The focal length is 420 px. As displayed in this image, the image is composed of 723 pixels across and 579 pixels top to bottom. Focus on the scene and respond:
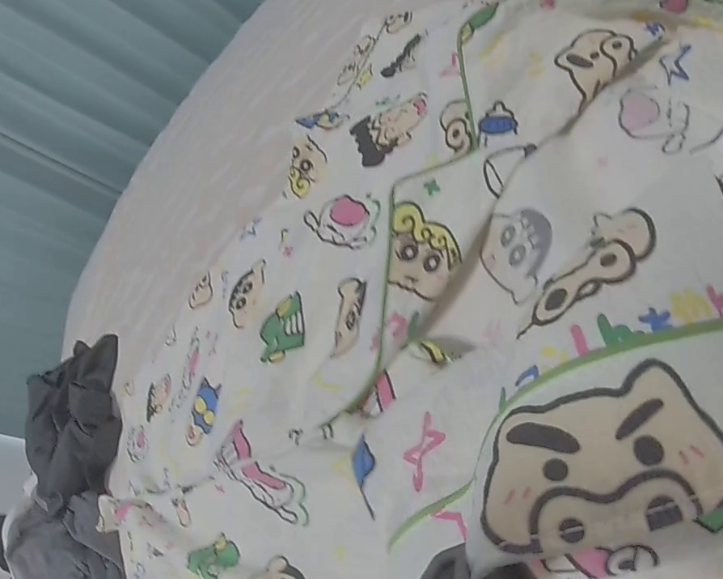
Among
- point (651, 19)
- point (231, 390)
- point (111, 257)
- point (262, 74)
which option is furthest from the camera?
point (111, 257)

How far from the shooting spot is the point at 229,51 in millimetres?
1005

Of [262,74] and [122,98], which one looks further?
[122,98]

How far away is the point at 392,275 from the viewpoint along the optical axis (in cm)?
19.5

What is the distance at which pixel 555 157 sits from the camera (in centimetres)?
17.4

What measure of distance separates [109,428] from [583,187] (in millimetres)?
587

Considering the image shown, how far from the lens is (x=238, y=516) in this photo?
0.783ft

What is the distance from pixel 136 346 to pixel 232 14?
1.268m

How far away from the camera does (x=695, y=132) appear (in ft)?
0.433

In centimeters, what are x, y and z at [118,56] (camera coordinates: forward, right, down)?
(128.5, -85.1, -78.0)

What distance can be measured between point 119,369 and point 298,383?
48.7 centimetres

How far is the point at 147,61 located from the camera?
133.0cm

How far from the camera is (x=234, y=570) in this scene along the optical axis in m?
0.216

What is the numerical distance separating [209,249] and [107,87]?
1.320m

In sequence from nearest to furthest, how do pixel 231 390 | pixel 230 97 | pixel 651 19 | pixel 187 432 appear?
pixel 651 19
pixel 231 390
pixel 187 432
pixel 230 97

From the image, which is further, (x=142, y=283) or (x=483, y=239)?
(x=142, y=283)

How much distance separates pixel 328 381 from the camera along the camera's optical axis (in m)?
0.226

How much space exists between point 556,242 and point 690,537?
4.56 inches

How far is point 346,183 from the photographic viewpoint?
288 mm

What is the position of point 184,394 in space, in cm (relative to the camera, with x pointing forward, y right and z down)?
(37.0, -16.2, 9.1)

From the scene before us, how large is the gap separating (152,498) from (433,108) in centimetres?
38.6

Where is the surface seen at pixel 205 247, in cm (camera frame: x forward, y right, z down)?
(47.2, -17.5, -4.8)

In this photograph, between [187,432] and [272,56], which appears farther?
[272,56]
